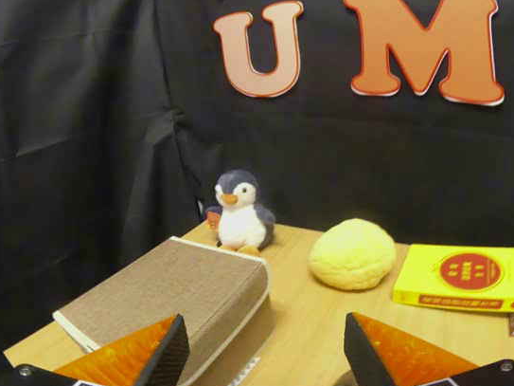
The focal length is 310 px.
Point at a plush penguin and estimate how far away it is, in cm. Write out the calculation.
Position in the image: (240, 211)
Edge pixels: (221, 209), (273, 214)
Apparent size = √((273 - 221)² + (214 - 209)²) = 52 px
Actual size ≈ 12.3 cm
Depth = focal length × actual size / apparent size = 310 × 12.3 / 52 = 73.3 cm
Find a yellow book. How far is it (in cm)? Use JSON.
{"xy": [463, 279], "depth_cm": 49.4}
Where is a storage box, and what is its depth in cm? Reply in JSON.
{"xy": [181, 294], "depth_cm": 37.8}
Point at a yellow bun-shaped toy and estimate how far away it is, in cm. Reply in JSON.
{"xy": [353, 253], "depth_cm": 56.4}
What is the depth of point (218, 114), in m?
1.020
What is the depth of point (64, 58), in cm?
74.0
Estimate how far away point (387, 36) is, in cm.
62.3
